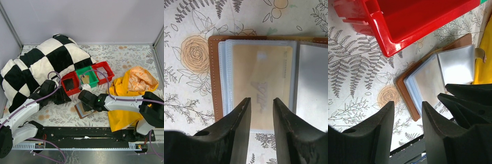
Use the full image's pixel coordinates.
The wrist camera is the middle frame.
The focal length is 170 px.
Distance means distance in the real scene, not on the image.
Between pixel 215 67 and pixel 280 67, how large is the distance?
65 mm

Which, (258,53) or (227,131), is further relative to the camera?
(258,53)

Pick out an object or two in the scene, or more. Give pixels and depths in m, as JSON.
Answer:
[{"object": "card holder", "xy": [302, 44], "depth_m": 0.148}, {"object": "tan credit card", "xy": [261, 76], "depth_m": 0.164}]

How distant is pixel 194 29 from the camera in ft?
0.59

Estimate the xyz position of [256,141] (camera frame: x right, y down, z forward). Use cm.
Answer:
(1.2, 6.9, 20.1)

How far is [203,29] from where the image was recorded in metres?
0.18

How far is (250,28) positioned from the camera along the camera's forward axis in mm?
166

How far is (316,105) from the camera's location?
0.15 m

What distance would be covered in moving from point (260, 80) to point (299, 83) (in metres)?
0.04

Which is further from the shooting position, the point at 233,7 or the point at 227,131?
the point at 233,7

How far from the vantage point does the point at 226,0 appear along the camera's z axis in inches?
6.43

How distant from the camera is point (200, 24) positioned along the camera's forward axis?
17.7cm

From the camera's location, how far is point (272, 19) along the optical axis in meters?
0.16

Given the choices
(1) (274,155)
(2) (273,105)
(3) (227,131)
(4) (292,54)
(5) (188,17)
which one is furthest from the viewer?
(1) (274,155)

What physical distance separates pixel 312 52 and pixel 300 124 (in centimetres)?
7.8

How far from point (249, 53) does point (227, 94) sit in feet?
0.16

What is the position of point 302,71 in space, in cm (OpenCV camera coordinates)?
(5.1, -1.0, 15.1)

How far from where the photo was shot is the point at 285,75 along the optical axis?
0.16 metres
